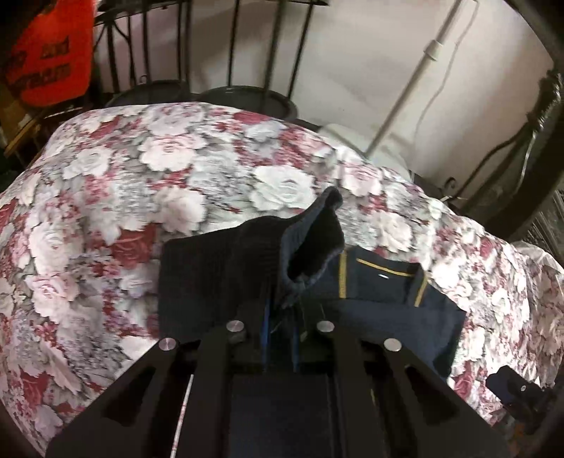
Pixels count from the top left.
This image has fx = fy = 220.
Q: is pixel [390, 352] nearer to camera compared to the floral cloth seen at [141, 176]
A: yes
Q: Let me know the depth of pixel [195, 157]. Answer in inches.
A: approximately 12.3 in
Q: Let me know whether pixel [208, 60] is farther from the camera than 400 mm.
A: yes
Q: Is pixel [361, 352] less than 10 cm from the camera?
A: yes
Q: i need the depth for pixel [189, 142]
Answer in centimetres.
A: approximately 31.7 cm
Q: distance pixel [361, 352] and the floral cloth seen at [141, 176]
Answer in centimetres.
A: approximately 34.0 cm
